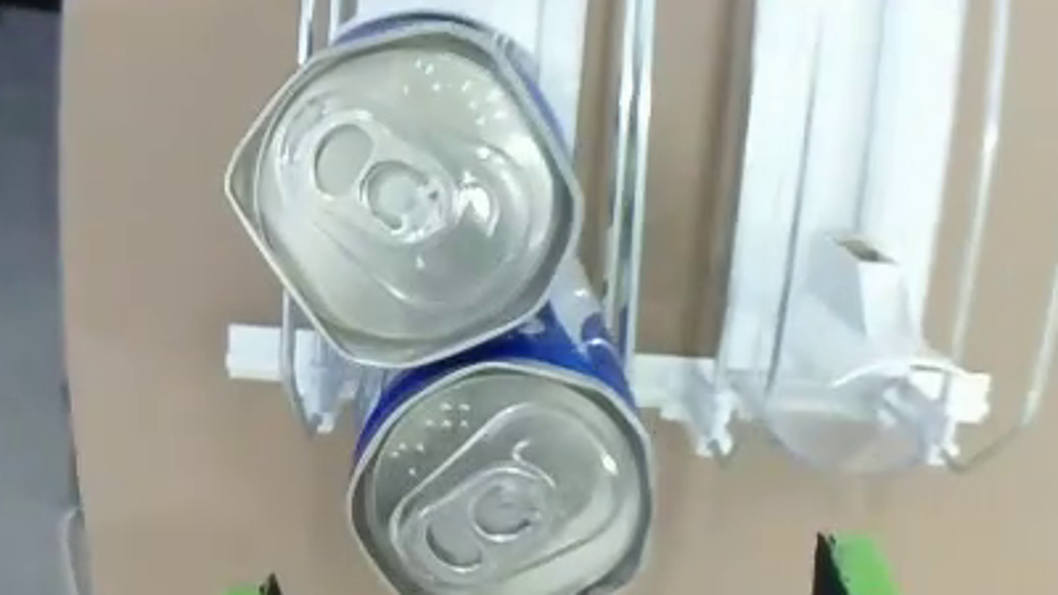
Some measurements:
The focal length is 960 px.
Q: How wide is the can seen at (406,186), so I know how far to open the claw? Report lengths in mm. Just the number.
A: 49
